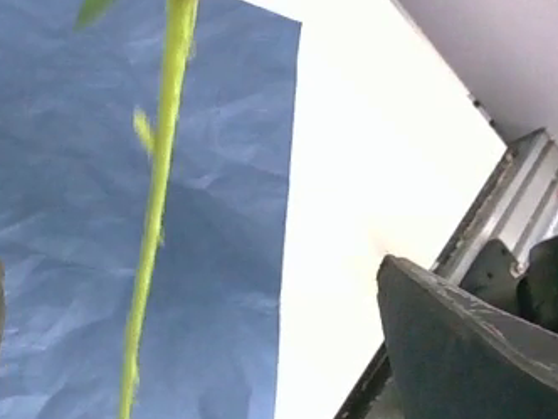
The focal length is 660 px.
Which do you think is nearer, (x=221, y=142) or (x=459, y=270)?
(x=221, y=142)

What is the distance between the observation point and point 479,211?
0.685m

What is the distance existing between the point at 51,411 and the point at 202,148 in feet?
0.722

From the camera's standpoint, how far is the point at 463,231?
65.5cm

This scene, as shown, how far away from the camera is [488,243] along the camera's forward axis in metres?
0.652

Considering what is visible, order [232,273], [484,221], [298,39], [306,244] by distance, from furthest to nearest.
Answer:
[484,221] > [298,39] > [306,244] > [232,273]

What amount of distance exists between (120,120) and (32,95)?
64 mm

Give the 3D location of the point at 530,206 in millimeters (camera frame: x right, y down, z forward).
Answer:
(264, -4, 731)

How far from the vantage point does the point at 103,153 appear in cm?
44.7

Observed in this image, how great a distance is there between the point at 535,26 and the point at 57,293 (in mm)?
604

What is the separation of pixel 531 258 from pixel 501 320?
46.6 centimetres

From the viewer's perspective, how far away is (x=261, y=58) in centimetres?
56.9

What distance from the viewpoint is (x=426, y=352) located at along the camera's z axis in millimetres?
124

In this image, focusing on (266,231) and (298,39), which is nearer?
(266,231)

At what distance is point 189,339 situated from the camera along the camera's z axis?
1.413 ft

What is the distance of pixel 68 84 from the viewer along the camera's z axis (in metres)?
0.451

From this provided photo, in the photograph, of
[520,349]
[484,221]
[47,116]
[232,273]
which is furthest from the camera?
[484,221]

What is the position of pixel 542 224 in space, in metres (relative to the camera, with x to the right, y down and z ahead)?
(0.276, 0.015, 0.733)

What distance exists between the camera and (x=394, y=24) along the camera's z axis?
28.30 inches

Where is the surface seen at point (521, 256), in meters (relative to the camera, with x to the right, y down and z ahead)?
(0.240, 0.046, 0.687)

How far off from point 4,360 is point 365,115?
0.400m

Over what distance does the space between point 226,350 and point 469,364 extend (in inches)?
13.80

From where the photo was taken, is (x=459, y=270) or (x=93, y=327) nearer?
(x=93, y=327)
